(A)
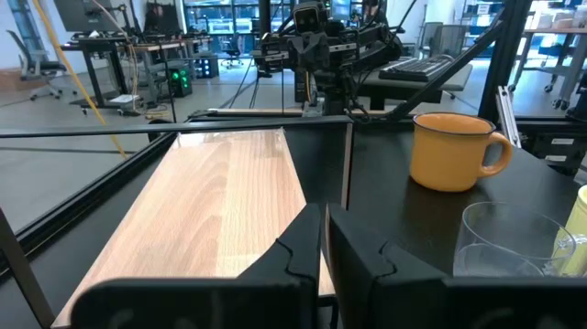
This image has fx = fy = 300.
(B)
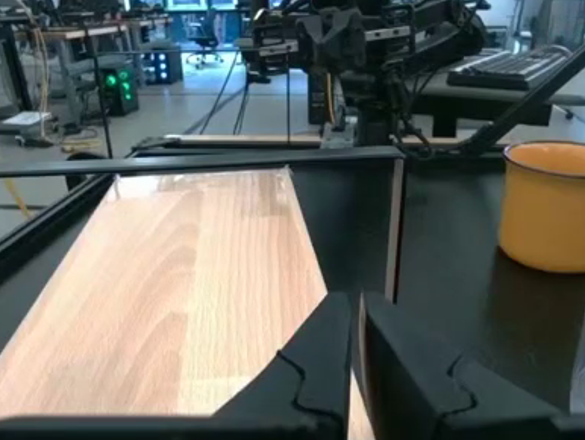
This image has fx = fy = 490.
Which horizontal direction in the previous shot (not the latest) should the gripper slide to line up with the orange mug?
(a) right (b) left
a

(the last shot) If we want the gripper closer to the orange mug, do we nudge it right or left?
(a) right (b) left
a

